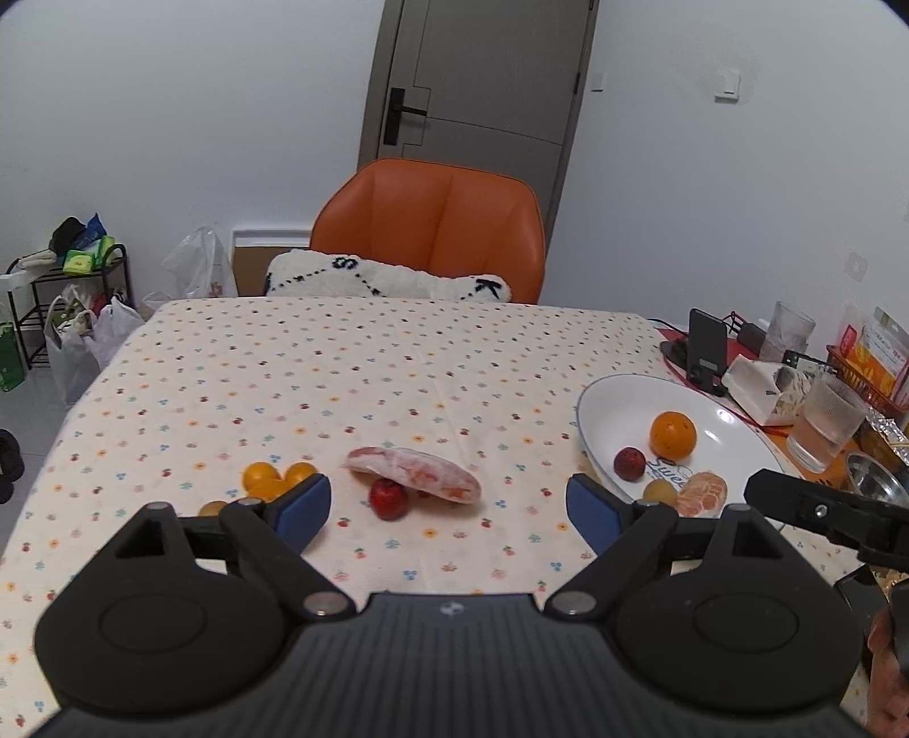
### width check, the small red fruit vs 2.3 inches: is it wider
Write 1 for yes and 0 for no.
0

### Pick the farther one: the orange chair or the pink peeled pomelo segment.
orange chair

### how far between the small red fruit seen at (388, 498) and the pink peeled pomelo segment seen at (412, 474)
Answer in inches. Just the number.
0.9

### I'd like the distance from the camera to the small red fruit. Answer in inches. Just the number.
9.5

